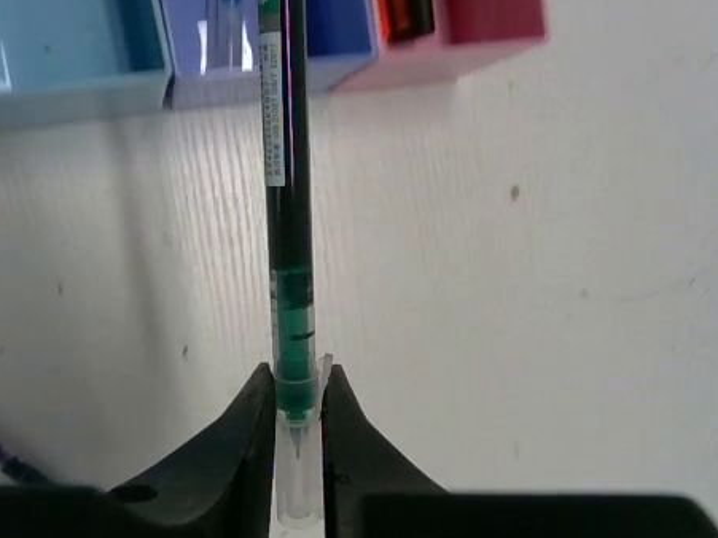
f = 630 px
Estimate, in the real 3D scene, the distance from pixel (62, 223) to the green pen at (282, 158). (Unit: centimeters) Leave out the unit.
18.2
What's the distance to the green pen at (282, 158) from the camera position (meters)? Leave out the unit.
0.126
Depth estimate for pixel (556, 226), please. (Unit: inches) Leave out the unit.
13.8
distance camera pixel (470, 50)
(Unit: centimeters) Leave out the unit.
24.6
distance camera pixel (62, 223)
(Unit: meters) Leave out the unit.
0.267
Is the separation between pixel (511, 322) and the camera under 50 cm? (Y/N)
Y
